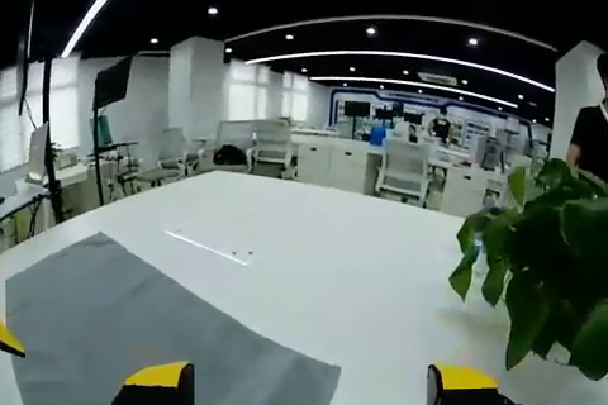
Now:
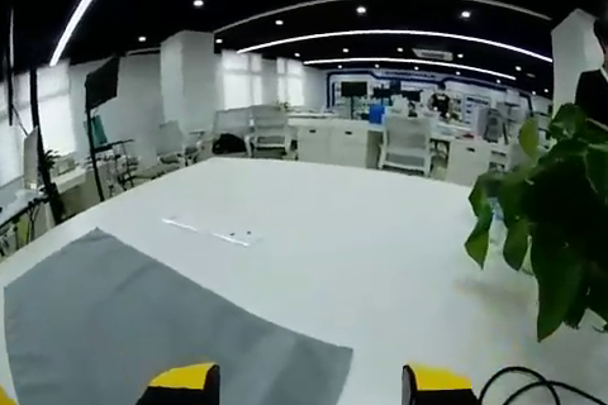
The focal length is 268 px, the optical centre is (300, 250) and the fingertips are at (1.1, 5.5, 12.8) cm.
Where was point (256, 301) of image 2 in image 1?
[257, 319]
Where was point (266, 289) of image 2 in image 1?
[266, 309]
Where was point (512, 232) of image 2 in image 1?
[492, 271]
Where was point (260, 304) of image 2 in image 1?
[260, 322]
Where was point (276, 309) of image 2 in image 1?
[275, 328]
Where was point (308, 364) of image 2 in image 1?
[301, 378]
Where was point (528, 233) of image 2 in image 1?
[507, 273]
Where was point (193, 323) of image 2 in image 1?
[199, 338]
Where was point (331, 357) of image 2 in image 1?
[322, 373]
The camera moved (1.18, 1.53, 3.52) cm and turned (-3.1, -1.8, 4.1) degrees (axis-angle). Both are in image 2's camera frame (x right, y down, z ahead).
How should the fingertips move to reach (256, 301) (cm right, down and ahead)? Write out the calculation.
In image 1: (257, 319)
Lens distortion: too large to triangulate
Depth ~ 33.4 cm
Right of the camera ~ -5.6 cm
Down from the camera ~ 6.6 cm
From the fingertips = (right, down, depth) - fingertips = (-5.6, 6.6, 33.4) - (1.1, 5.5, 12.8) = (-6.7, 1.1, 20.6) cm
If I closed now, would that point be between the fingertips? no
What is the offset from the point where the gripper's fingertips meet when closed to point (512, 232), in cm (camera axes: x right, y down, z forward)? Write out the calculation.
In image 1: (492, 271)
Lens distortion: too large to triangulate
Depth ~ 22.8 cm
Right of the camera ~ 23.4 cm
Down from the camera ~ -2.0 cm
From the fingertips = (right, down, depth) - fingertips = (23.4, -2.0, 22.8) - (1.1, 5.5, 12.8) = (22.3, -7.5, 10.0) cm
If I closed now, would that point be between the fingertips? no
